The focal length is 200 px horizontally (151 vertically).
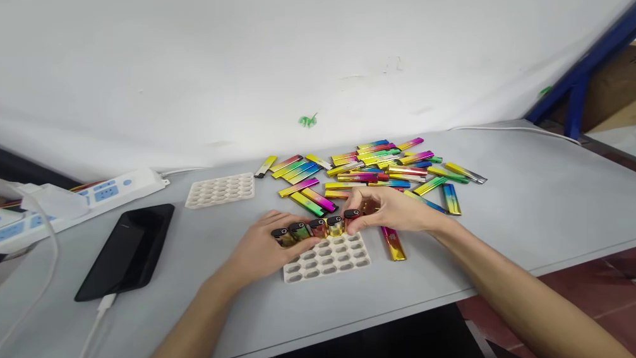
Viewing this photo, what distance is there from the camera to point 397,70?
32.8cm

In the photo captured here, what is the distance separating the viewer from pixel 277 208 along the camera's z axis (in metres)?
0.39

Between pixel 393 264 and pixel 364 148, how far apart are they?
0.30 metres

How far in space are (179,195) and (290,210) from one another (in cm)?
23.6

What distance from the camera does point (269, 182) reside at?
16.83 inches

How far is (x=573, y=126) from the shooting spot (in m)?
0.43

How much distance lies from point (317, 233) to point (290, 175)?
0.569 ft

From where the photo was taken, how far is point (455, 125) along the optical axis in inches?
19.48

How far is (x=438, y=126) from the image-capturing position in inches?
19.54

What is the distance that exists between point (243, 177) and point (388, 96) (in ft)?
1.21

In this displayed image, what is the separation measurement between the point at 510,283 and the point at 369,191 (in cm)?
19.4

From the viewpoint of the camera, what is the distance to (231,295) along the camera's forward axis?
0.839 feet

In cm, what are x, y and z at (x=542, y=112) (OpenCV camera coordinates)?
(62.6, -24.4, 47.4)

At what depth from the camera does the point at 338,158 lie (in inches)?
17.44

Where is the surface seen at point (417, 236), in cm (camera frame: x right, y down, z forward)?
(15.7, 11.8, 31.3)

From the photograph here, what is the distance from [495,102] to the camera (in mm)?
440

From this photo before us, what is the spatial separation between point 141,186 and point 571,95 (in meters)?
0.99

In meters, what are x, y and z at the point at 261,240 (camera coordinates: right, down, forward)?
(-0.071, 0.103, 0.281)
